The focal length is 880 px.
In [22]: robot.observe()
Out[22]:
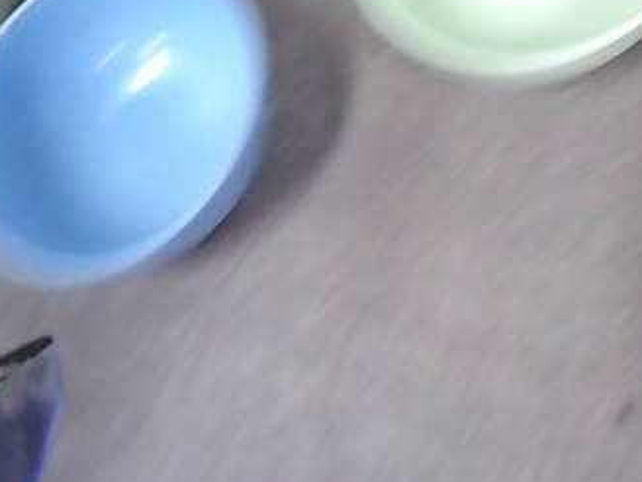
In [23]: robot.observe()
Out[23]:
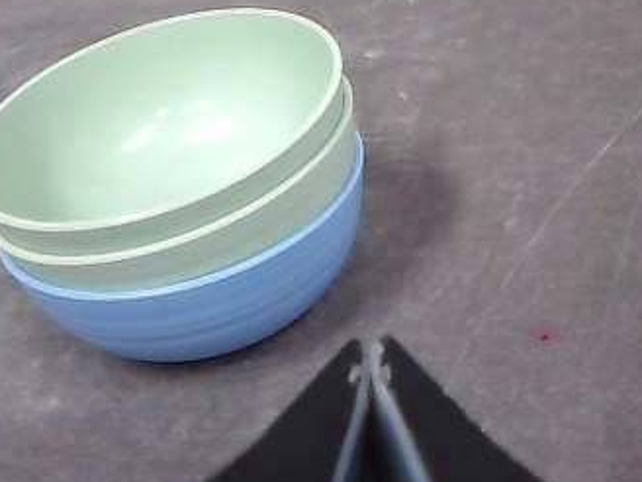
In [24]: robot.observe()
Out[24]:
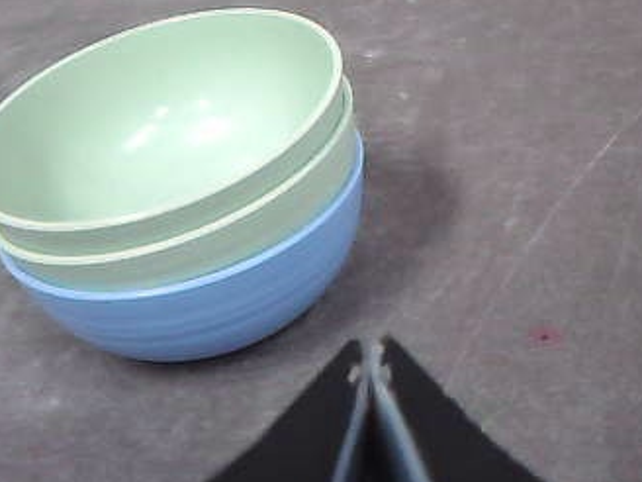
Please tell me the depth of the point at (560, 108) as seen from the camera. Roughly 16.8 in
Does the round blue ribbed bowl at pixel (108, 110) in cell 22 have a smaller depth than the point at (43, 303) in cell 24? No
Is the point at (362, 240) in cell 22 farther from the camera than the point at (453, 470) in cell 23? Yes
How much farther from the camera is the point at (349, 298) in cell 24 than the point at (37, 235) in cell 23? 2.8 in
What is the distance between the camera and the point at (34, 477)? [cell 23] Roughly 11.9 in
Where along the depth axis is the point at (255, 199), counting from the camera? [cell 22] Roughly 15.4 in
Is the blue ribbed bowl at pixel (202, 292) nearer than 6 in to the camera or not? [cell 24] No
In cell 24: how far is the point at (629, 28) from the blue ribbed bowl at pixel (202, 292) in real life Roughly 12.5 in
